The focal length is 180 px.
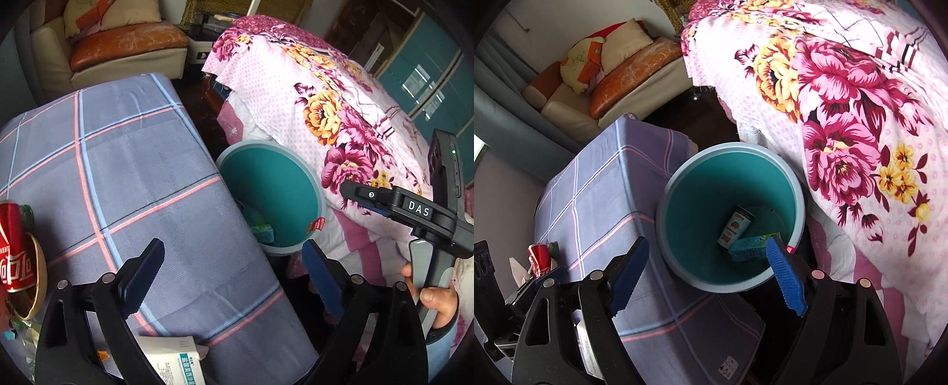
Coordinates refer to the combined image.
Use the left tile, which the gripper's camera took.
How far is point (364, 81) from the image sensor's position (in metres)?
0.681

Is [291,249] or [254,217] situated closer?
[291,249]

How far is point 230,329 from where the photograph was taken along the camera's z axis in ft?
0.511

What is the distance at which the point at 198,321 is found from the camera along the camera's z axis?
0.498 feet

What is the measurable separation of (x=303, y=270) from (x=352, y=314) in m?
0.488

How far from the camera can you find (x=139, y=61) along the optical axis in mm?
642

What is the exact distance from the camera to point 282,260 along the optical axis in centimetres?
55.7

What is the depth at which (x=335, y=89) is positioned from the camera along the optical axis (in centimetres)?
36.2

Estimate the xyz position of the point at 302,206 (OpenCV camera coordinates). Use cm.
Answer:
(16.6, 3.3, 40.6)

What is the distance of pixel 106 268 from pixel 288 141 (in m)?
0.448

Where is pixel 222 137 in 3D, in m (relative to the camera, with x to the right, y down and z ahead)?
(-0.050, -0.299, 0.954)

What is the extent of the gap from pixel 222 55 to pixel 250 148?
412 mm

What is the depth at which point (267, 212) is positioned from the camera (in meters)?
0.527

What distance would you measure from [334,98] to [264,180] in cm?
28.0

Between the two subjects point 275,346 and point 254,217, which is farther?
point 254,217

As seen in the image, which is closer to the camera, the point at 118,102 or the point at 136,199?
the point at 136,199

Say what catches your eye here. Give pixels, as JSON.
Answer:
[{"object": "red cola can", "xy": [14, 245]}, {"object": "pale bowl-like shell", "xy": [40, 282]}, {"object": "white box", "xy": [175, 361]}]

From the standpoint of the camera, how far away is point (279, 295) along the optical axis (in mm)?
188
